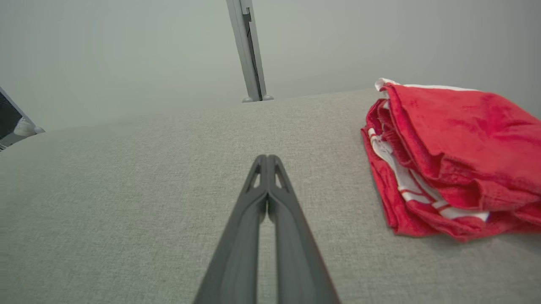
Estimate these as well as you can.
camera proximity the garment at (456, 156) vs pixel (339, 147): the garment at (456, 156)
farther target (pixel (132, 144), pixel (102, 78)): pixel (102, 78)
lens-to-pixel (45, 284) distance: 180mm
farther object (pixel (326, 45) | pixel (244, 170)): pixel (326, 45)
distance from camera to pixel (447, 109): 195mm
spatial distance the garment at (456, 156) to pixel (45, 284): 372mm
